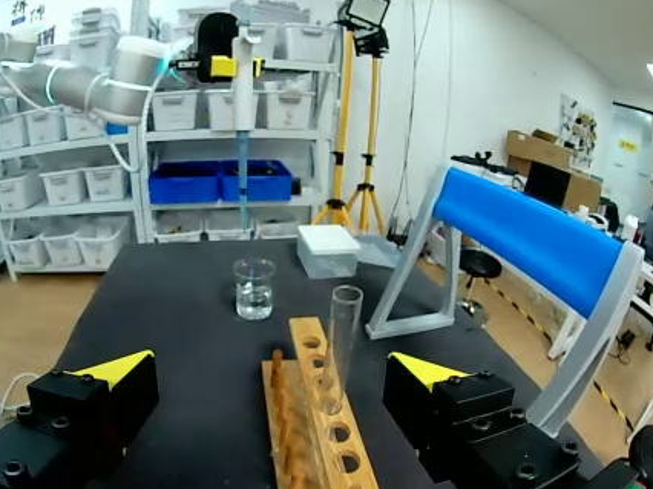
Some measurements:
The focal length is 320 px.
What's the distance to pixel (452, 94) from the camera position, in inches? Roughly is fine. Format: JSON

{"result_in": 101}

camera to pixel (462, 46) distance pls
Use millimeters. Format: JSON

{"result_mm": 2401}

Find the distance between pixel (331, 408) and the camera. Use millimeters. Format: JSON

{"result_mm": 258}

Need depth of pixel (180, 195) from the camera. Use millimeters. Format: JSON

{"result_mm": 1713}

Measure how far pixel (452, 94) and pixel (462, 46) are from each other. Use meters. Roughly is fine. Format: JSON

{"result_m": 0.50}

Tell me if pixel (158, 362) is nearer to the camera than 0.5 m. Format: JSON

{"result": true}

